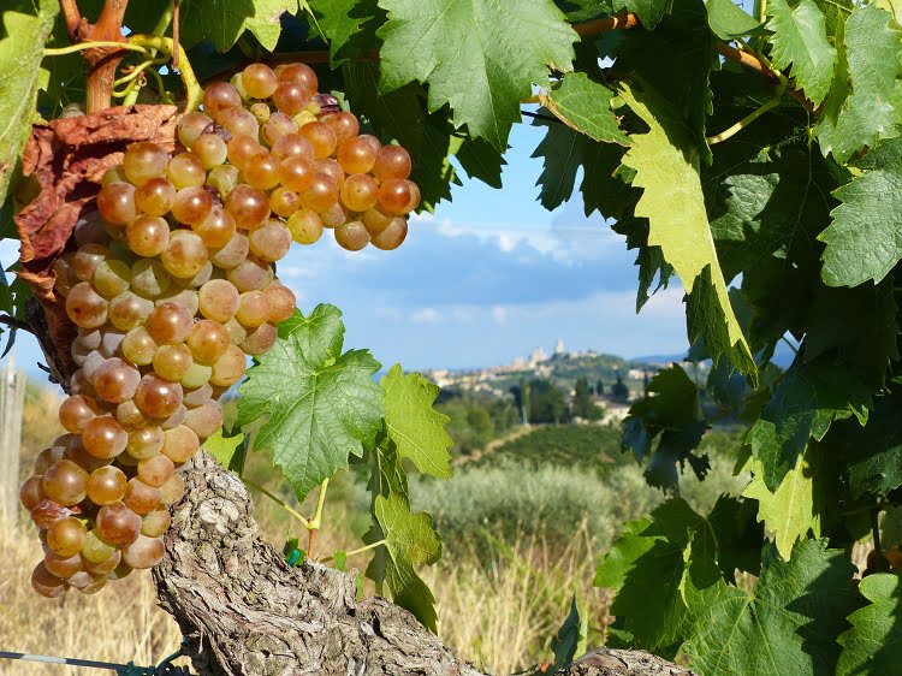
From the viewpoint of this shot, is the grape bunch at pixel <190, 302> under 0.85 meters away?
Yep.
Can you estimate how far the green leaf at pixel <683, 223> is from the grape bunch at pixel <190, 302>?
19.8 centimeters.
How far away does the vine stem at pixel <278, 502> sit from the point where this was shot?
60.5 centimeters.
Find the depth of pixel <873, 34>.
60.2 centimeters.
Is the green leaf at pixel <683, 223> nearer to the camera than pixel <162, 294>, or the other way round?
Pixel <162, 294>.
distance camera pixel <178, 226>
48.4 centimeters.
